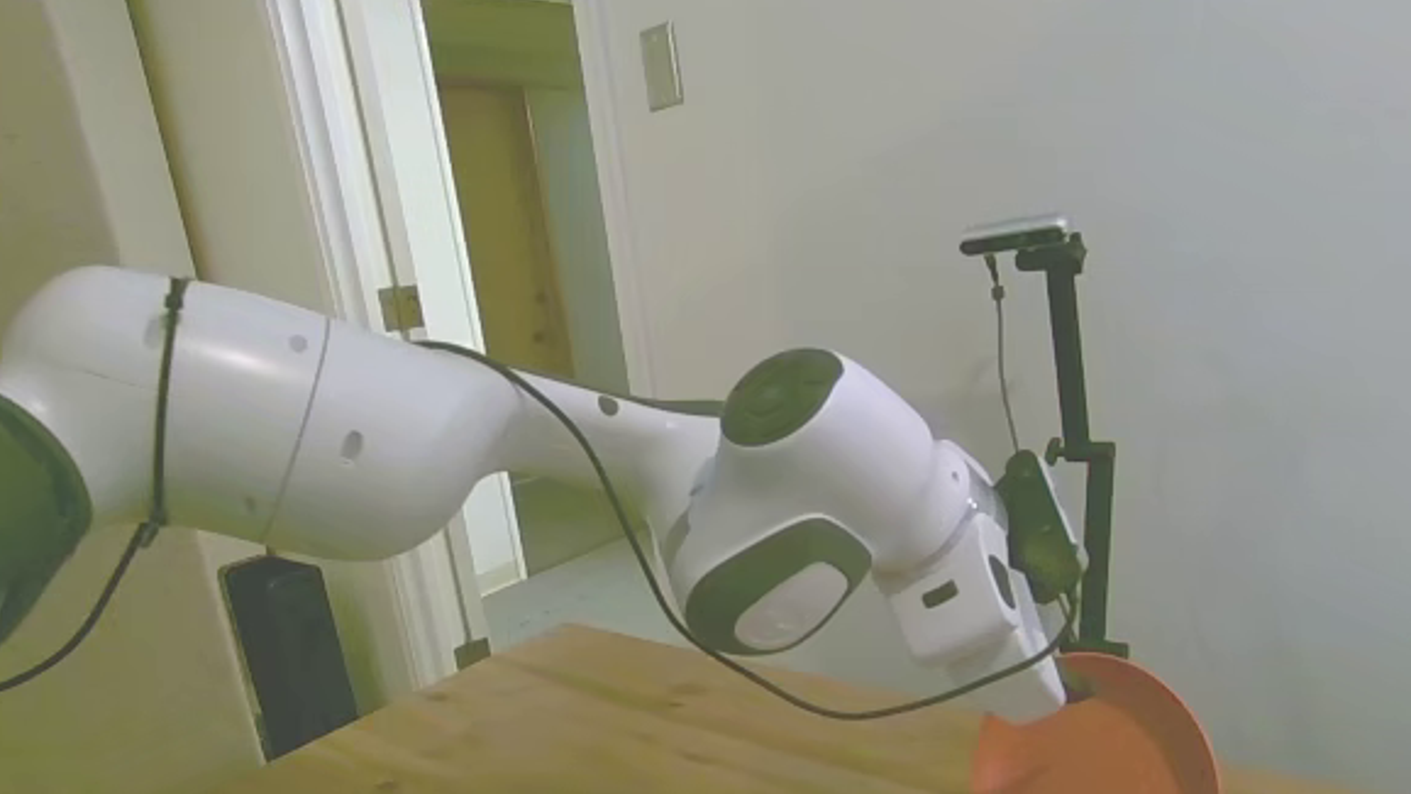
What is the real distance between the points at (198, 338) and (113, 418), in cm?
4.4
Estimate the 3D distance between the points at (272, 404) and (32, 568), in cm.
10.1
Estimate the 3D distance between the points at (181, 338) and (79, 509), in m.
0.075
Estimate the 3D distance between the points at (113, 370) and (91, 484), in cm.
4.5
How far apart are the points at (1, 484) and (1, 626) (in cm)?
5.0
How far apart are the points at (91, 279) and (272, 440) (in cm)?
8.9
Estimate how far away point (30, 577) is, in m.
0.337
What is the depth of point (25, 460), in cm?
33.6
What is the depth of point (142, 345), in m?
0.368
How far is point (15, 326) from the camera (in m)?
0.363
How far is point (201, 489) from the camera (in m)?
0.388
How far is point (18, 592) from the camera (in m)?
0.333
